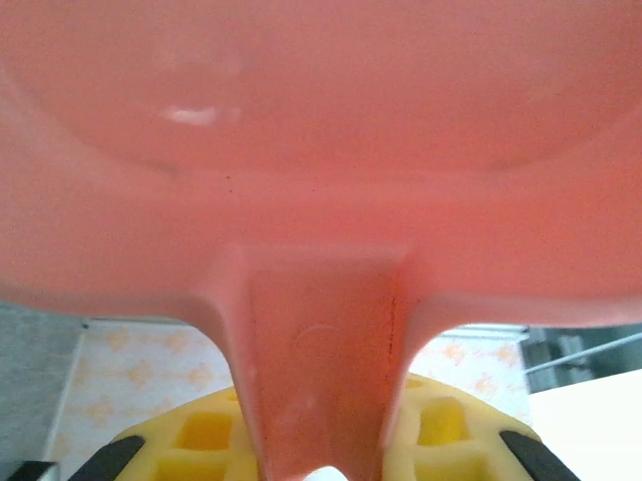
Is the spot at 109,339 out past 78 in from the camera? (yes/no)
=> No
Of the spot at 266,235 and the spot at 591,359, which one is farther from the camera? Use a full sentence.
=> Given the spot at 591,359 and the spot at 266,235, the farther one from the lens is the spot at 591,359.
Is the spot at 169,346 nearer the camera than the spot at 100,209, or is it the reverse? Use a full sentence.
=> Out of the spot at 169,346 and the spot at 100,209, closest to the camera is the spot at 100,209.
